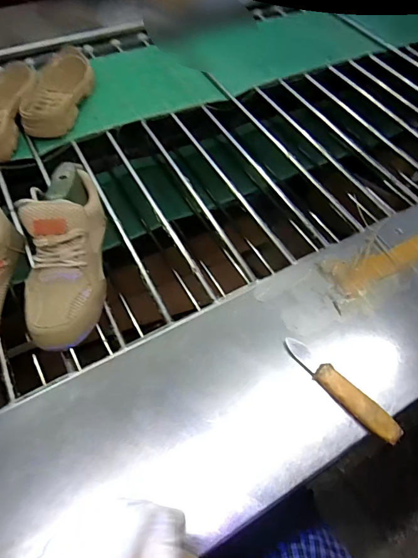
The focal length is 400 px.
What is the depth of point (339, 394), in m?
0.455
